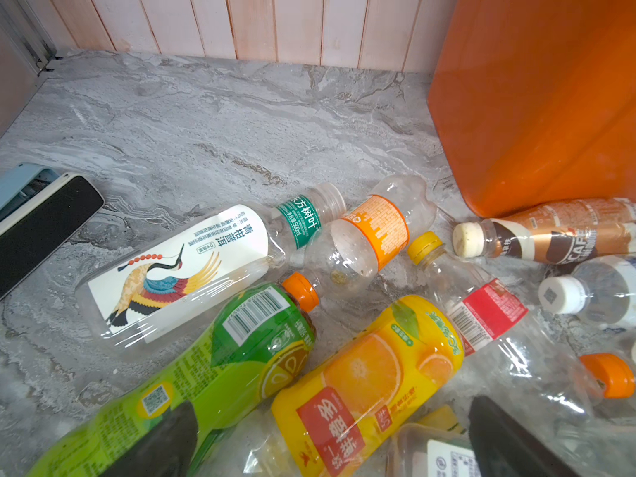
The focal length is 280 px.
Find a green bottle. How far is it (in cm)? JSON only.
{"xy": [165, 422], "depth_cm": 8.1}
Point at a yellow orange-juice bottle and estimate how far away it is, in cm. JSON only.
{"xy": [295, 450], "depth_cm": 14.7}
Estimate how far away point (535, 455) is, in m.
0.07
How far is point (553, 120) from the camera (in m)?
0.21
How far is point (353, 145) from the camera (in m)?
0.35
